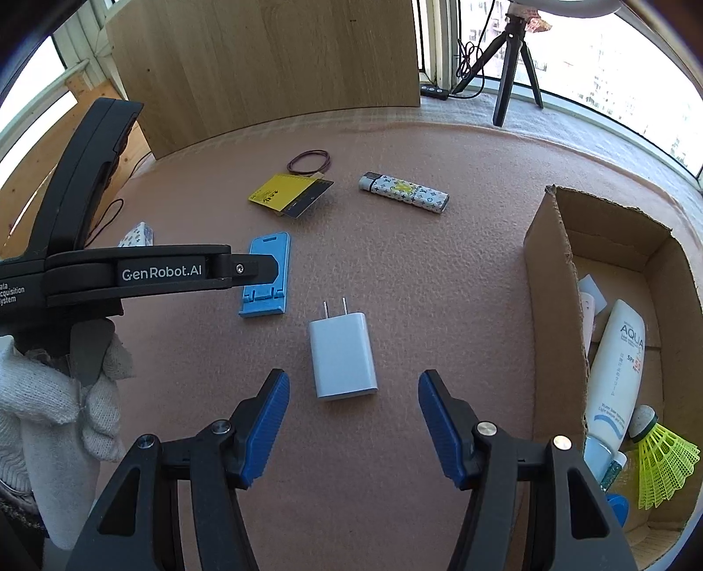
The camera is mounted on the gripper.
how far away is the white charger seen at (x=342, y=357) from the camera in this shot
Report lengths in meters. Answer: approximately 0.151 m
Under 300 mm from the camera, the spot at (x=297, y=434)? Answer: yes
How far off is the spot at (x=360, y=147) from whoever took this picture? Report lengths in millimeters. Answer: approximately 275 mm
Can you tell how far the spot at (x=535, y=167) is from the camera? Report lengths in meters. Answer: approximately 0.229 m
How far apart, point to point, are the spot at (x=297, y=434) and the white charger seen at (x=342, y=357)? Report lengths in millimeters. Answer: approximately 60 mm
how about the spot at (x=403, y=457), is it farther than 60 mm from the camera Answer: yes
